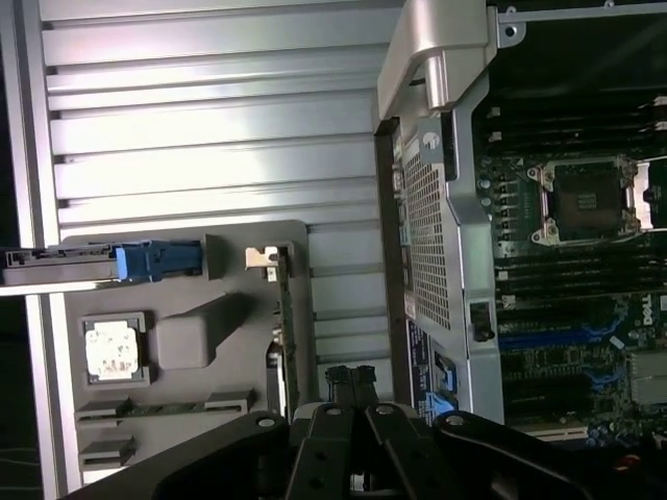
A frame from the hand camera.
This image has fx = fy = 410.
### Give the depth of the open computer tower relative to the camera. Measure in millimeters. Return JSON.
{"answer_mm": 351}

